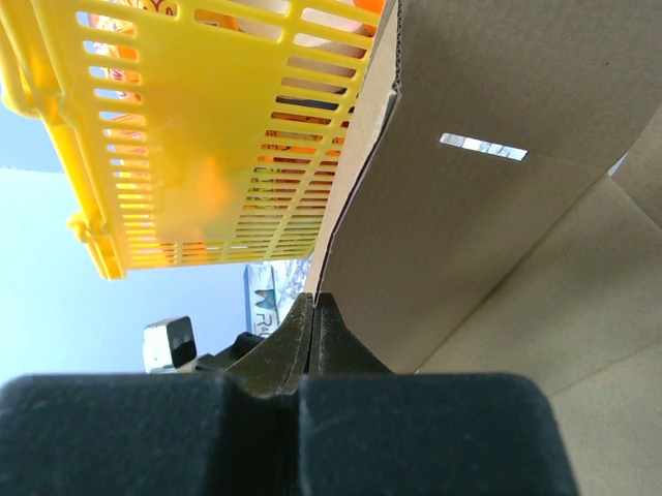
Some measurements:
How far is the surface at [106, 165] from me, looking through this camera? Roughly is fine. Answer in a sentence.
The depth of the surface at [106, 165] is 27 cm.
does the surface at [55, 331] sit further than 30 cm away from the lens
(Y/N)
Y
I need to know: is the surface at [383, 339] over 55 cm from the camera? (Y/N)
N
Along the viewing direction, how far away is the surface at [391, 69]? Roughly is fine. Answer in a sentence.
In this image, the depth of the surface at [391, 69] is roughly 11 cm.
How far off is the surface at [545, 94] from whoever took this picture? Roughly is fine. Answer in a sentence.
Measured from the camera, the surface at [545, 94] is 13 cm away.
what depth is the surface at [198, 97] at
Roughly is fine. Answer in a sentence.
Relative to the camera, the surface at [198, 97] sits at a depth of 23 cm.
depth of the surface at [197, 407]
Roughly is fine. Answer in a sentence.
The distance between the camera and the surface at [197, 407] comes out to 3 cm.
